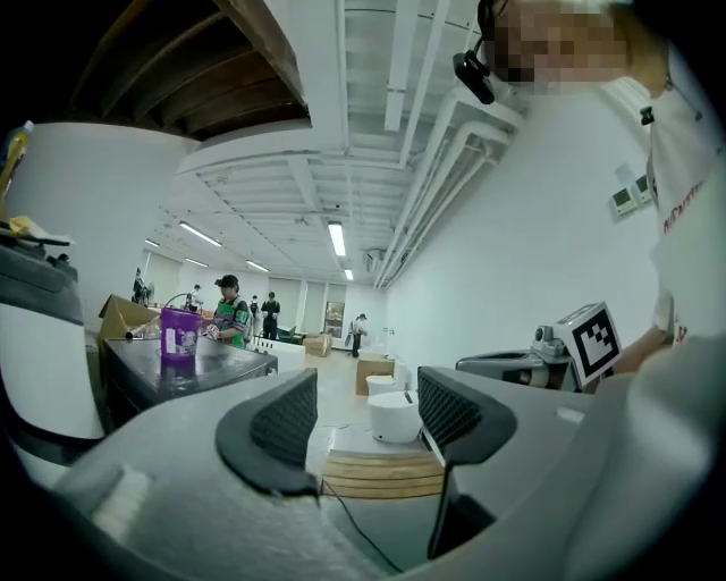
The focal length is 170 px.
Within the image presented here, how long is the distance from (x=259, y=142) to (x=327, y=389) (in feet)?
10.960

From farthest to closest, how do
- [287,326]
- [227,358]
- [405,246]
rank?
[287,326], [405,246], [227,358]

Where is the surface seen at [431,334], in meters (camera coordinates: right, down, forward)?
(0.777, 0.584, 1.918)

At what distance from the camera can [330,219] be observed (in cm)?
253.6

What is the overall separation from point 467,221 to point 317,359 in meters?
4.381

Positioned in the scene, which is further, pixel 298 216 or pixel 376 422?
pixel 298 216

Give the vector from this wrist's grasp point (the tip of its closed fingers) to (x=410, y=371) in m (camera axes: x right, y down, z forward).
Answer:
(0.670, 1.283, 2.324)

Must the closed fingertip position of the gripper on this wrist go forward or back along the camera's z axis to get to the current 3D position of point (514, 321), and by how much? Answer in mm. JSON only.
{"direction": "forward", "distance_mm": 683}

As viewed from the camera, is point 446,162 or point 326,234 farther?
point 326,234

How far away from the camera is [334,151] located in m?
1.190

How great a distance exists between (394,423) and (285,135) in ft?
9.084

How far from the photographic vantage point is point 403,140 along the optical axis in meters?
1.077

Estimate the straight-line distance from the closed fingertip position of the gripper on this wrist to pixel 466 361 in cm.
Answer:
15.9

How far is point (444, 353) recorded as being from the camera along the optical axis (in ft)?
5.128

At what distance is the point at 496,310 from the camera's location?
96.0 centimetres

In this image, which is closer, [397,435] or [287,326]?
[397,435]

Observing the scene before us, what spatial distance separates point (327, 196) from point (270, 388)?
8.089ft

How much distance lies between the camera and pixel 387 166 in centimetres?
121.9

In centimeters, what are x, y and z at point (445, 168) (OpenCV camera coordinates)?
(62.0, -91.4, 112.4)

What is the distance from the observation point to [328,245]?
3.162 metres

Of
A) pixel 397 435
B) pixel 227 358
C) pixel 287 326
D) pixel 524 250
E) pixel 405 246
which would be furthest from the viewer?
pixel 287 326

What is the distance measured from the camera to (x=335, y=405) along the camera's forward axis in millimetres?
2135

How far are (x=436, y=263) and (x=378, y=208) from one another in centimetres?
109.7

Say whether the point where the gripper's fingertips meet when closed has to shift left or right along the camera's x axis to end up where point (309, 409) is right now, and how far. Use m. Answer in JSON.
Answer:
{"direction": "left", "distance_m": 0.037}

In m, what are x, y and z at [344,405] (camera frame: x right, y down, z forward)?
(-0.311, 1.734, 2.155)

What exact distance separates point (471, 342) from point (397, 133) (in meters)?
1.697

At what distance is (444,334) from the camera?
163.9 cm
